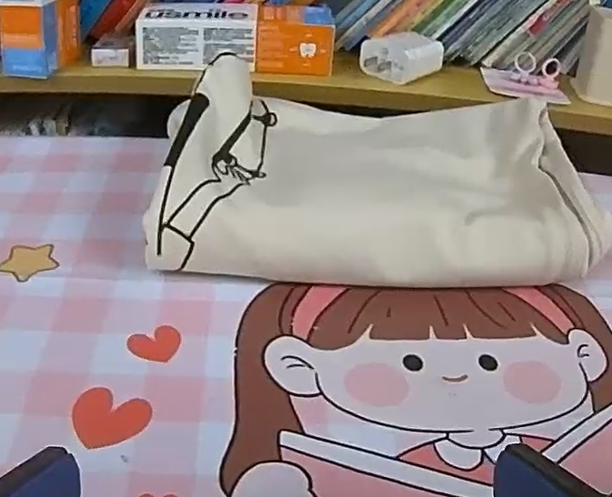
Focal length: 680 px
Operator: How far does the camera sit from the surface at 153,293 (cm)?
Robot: 33.3 centimetres
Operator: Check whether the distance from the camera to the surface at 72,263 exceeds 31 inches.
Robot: No
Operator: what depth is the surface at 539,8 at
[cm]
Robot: 50.7 centimetres
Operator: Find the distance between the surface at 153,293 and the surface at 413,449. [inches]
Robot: 6.0 inches
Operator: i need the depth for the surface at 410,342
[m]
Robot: 0.316 metres
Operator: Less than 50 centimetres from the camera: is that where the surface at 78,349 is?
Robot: Yes
